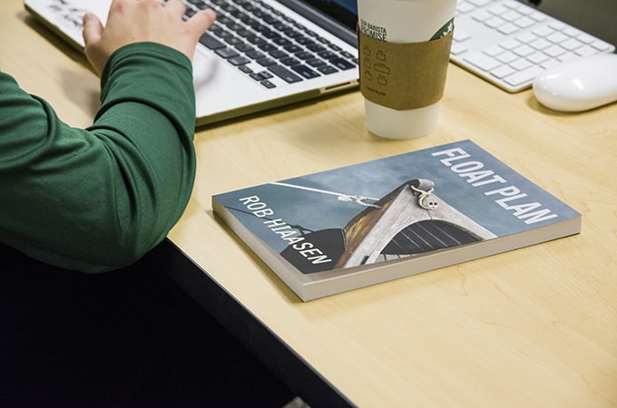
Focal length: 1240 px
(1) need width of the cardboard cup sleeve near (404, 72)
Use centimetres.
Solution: 7.1 centimetres or so.
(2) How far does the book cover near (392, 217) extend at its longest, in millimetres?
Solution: Roughly 253 millimetres at its longest.
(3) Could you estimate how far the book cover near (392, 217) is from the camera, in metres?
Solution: It's roughly 0.908 metres from the lens.
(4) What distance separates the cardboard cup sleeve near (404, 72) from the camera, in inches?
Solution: About 39.7 inches.
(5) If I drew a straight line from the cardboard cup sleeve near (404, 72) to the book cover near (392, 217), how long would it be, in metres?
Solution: It comes to 0.154 metres.
